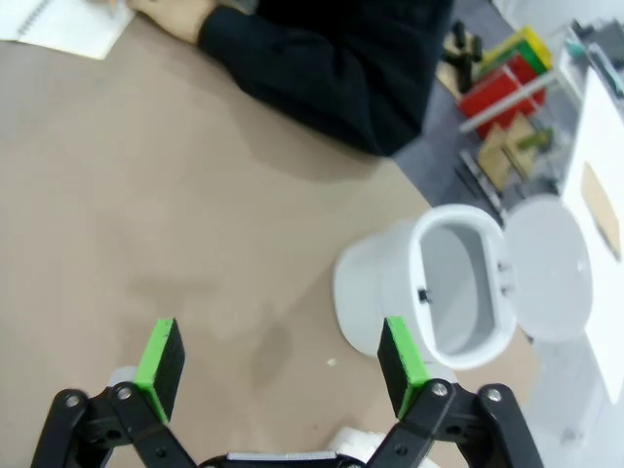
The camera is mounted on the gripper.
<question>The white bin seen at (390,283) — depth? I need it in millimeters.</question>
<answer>267 mm</answer>
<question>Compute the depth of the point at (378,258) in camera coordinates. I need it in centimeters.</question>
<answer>29.2 cm</answer>
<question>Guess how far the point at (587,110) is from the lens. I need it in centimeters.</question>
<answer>82.2 cm</answer>
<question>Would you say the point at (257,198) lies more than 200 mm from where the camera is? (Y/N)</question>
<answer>Y</answer>
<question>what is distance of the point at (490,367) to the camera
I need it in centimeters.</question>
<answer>41.3 cm</answer>
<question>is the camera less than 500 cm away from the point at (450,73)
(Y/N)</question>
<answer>Y</answer>
